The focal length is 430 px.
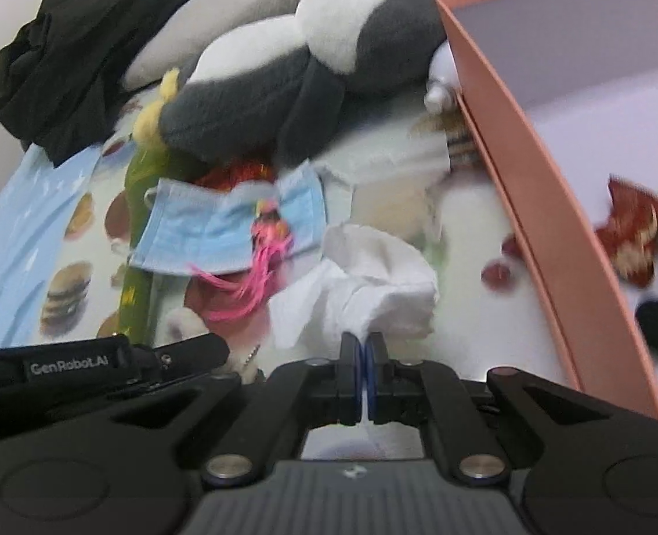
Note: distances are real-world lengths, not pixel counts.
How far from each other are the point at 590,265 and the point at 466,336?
0.422ft

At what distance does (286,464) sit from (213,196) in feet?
1.164

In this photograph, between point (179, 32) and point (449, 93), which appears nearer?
point (449, 93)

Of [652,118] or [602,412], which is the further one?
[652,118]

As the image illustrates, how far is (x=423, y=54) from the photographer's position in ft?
1.070

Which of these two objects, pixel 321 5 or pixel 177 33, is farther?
pixel 177 33

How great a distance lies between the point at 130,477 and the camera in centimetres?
5.3

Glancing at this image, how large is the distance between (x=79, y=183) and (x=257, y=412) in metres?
0.655

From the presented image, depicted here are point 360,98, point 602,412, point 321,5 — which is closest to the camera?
point 602,412

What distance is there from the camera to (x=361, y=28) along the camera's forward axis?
315 millimetres

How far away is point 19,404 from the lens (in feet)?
0.407

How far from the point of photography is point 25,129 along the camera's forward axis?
64.9 cm

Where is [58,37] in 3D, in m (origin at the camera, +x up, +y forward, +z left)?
(0.396, 0.575, 0.493)

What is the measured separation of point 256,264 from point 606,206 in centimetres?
25.9

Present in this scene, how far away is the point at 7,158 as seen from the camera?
3.843 feet

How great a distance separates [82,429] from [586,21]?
37.5cm

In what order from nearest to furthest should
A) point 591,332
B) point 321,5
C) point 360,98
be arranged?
point 591,332 → point 321,5 → point 360,98

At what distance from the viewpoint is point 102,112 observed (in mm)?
605

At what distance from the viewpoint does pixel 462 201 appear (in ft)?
0.985

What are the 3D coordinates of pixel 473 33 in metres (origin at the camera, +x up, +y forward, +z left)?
(0.168, 0.264, -0.103)

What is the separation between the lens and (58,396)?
13.6cm

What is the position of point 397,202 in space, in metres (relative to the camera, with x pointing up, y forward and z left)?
(0.044, 0.286, -0.046)

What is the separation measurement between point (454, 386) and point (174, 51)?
2.282ft
